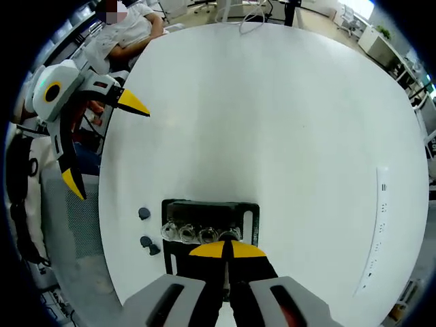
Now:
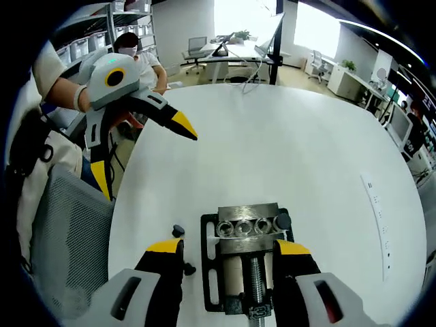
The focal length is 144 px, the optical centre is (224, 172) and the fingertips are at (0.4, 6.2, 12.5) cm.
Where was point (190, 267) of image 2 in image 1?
[156, 248]
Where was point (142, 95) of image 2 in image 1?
[89, 84]
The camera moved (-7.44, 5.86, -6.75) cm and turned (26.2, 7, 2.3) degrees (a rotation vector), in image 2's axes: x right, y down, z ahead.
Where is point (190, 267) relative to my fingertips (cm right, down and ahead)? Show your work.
In image 1: (156, 248)
Lens distortion: too large to triangulate
Depth by eye ≈ 16.4 cm
Right of the camera ≈ -4.7 cm
Down from the camera ≈ 13.2 cm
From the fingertips = (right, down, depth) - fingertips = (-4.7, 13.2, 16.4) - (0.4, 6.2, 12.5) = (-5.1, 7.0, 3.9) cm
Is that point where the fingertips would close? no
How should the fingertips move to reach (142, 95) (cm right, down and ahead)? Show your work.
In image 1: (89, 84)
Lens distortion: too large to triangulate
Depth by eye ≈ 16.7 cm
Right of the camera ≈ -12.1 cm
Down from the camera ≈ -11.4 cm
From the fingertips = (right, down, depth) - fingertips = (-12.1, -11.4, 16.7) - (0.4, 6.2, 12.5) = (-12.5, -17.6, 4.2) cm
Is that point where the fingertips would close? no
